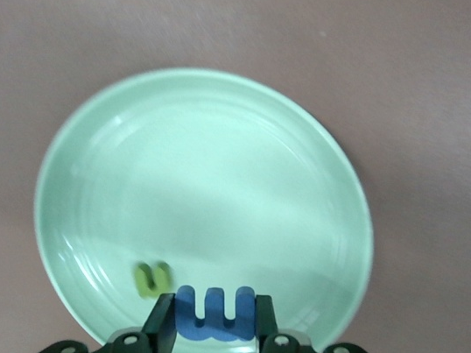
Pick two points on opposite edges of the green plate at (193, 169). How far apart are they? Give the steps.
True span ≈ 19.0 cm
Edge pixels: (35, 202), (367, 212)
Span in the image = √((367 - 35)² + (212 - 202)²) = 332 px
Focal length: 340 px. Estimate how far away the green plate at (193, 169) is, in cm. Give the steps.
Depth = focal length × true span / span in the image = 340 × 19.0 / 332 = 19.5 cm
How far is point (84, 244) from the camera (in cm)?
22.7
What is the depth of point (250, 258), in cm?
22.0
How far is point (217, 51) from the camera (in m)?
0.192
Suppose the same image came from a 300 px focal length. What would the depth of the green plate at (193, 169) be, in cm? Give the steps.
Depth = focal length × true span / span in the image = 300 × 19.0 / 332 = 17.2 cm
